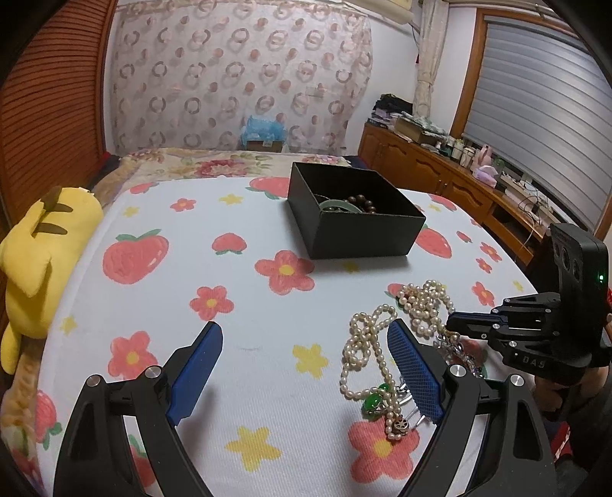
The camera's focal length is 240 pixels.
Query: Camera-wise, pixel [404, 200] or pixel [475, 234], which is closer?
Result: pixel [404, 200]
Query: How far does pixel [226, 183] lie from the point of view of this shot? I need it in millimeters. Leave out the unit.
Result: 335
Query: How much distance separates the camera from pixel [365, 391]? I need it in millimeters. Leave out the unit.
Result: 141
Query: Estimate how far from the lens pixel [400, 106] is. I need it in millimeters. Leave out the unit.
Result: 1711
